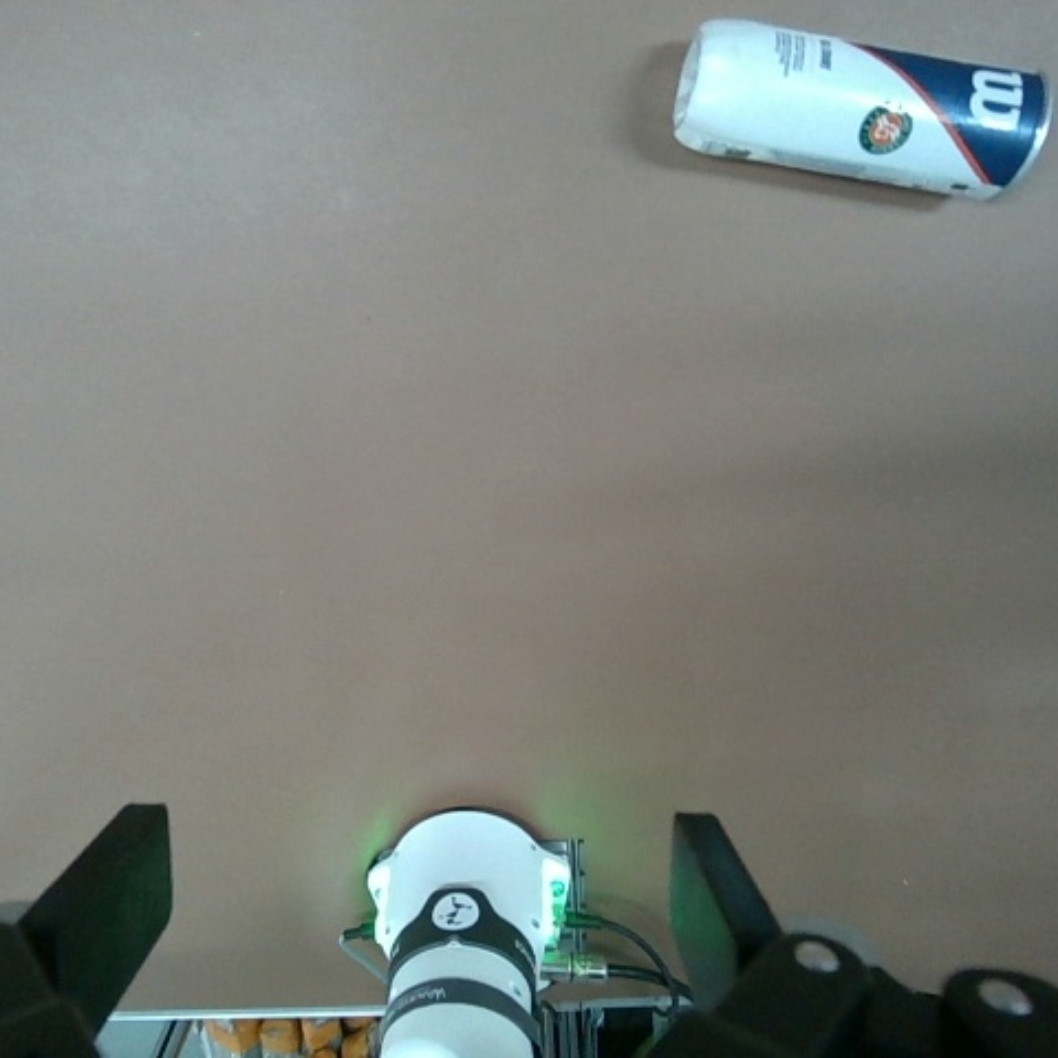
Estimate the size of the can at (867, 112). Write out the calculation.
True size ~ 22.0 cm
Edge pixels: (682, 79), (1042, 144)
Size in pixels = sqrt((1042 - 682)**2 + (144 - 79)**2) = 366 px
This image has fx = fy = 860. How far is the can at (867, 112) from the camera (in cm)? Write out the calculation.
Depth = focal length * true size / size in pixels = 860 * 22.0 / 366 = 51.7 cm
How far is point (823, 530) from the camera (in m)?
0.676
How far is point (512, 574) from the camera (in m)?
0.698
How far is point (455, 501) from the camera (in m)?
0.678
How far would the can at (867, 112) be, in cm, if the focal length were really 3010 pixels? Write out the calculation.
Depth = focal length * true size / size in pixels = 3010 * 22.0 / 366 = 180.9 cm
